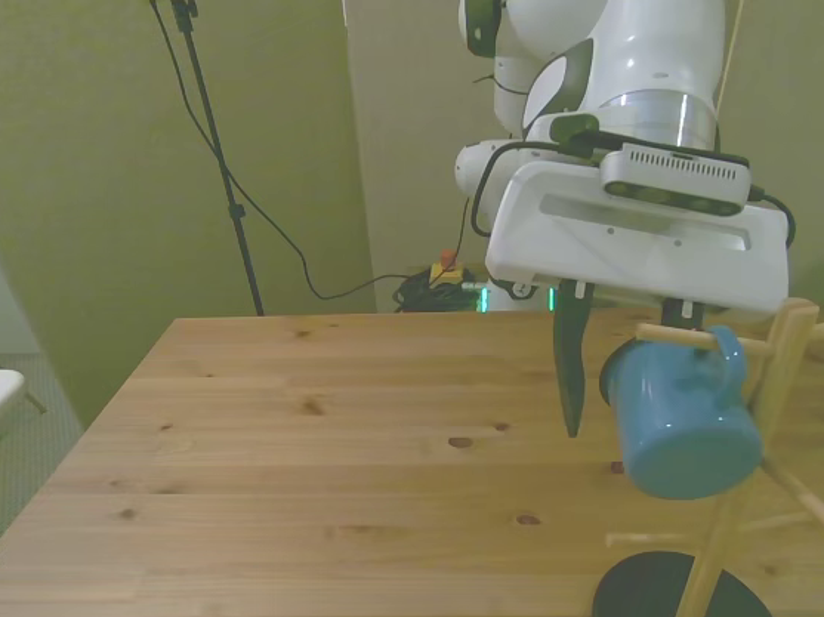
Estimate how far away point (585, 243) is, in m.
0.384
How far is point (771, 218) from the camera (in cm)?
39.1
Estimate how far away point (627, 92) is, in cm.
39.1
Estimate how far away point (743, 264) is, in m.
0.384
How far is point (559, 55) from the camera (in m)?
0.638
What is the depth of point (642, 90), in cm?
38.6
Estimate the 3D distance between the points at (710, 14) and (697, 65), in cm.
4.1
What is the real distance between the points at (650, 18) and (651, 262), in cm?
17.0
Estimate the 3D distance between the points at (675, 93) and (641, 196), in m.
0.067
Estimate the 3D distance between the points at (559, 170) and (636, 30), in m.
0.115
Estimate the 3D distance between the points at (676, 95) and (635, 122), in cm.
3.2
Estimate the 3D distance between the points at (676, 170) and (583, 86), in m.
0.111
